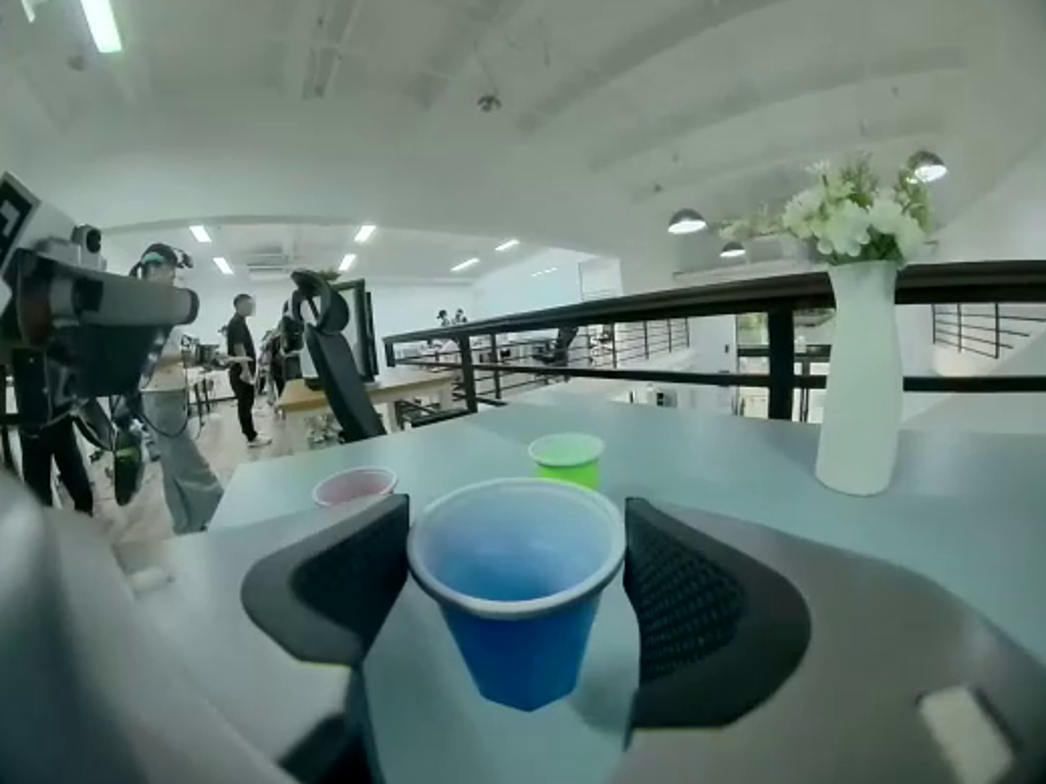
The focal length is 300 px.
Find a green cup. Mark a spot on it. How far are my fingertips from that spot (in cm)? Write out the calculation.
Where the fingertips would meet: at (495, 499), depth: about 10.7 cm
Green cup: at (563, 456), depth: about 27.6 cm
Forward = object depth - fingertip depth = 27.6 - 10.7 = 16.9 cm
Right of the fingertips: about 5.3 cm
Down from the fingertips: about 4.2 cm
Straight-line distance = sqrt(forward^2 + right^2 + down^2) = sqrt(16.9^2 + 5.3^2 + 4.2^2) = 18.2 cm
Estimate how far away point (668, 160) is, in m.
3.913
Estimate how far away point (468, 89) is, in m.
2.612
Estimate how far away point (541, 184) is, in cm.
392.4
